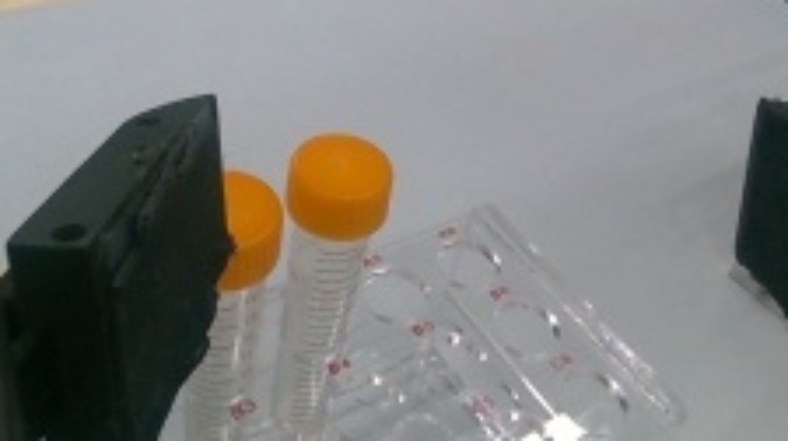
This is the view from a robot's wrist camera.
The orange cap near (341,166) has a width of 2.0 centimeters.
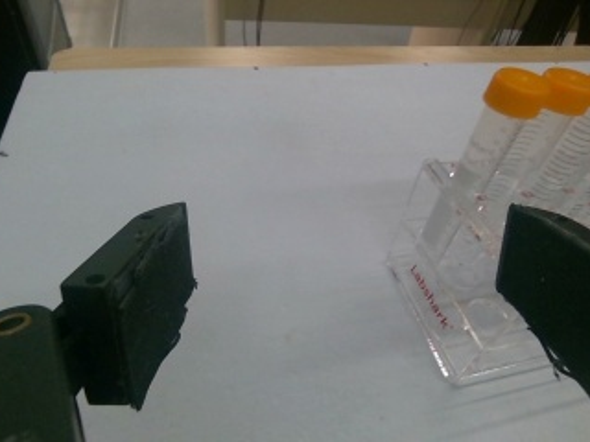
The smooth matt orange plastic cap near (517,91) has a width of 1.9 centimeters.
